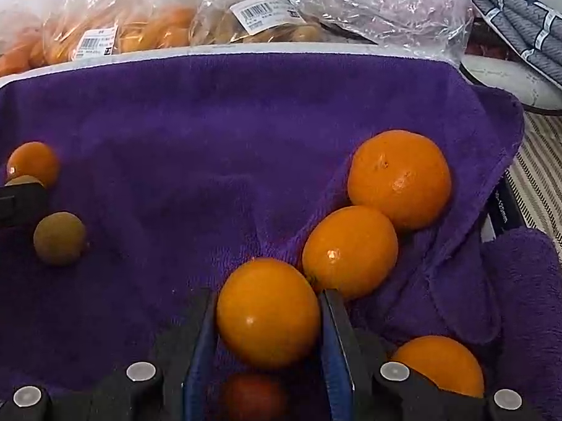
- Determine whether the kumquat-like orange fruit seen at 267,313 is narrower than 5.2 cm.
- Yes
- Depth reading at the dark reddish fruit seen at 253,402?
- 9.5 cm
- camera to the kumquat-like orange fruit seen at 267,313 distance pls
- 10.2 cm
